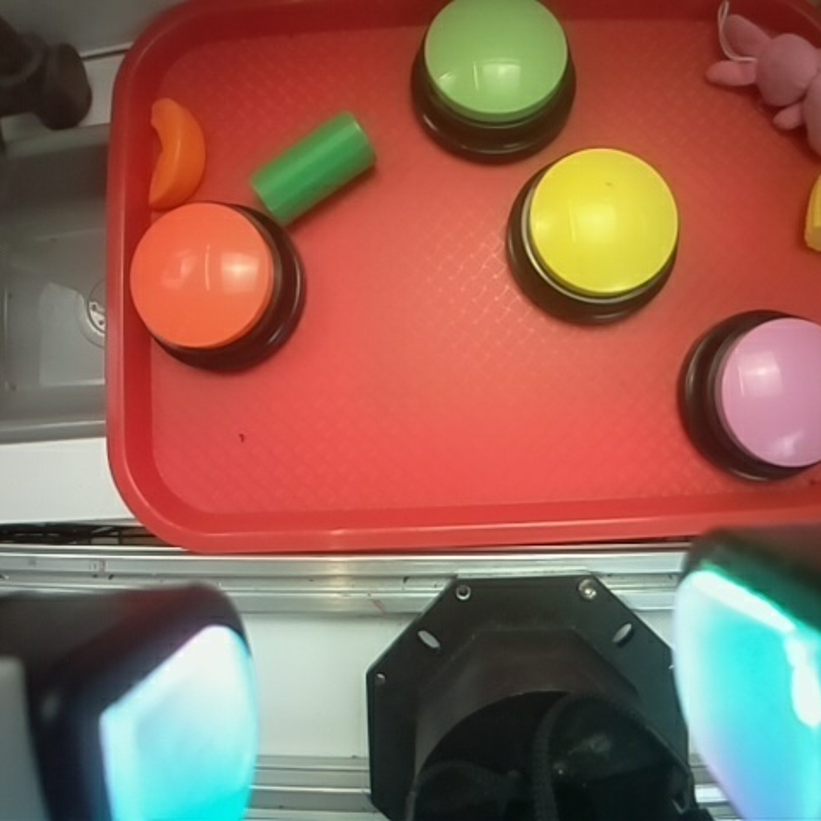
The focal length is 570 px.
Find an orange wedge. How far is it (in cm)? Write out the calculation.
Pixel: (175, 153)
Edges: (158, 154), (206, 156)
Size in the image = √((206 - 158)² + (156 - 154)²) = 48 px
Physical size ≈ 2.7 cm
Distance = focal length × physical size / size in the image = 570 × 2.7 / 48 = 32.1 cm
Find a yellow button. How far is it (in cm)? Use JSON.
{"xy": [599, 228], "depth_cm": 29.6}
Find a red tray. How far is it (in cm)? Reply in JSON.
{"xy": [448, 464], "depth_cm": 32.6}
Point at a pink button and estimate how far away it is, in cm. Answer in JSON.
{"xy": [784, 390], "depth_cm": 29.6}
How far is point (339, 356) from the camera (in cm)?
32.9
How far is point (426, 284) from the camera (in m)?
0.332
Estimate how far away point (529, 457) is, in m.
0.327
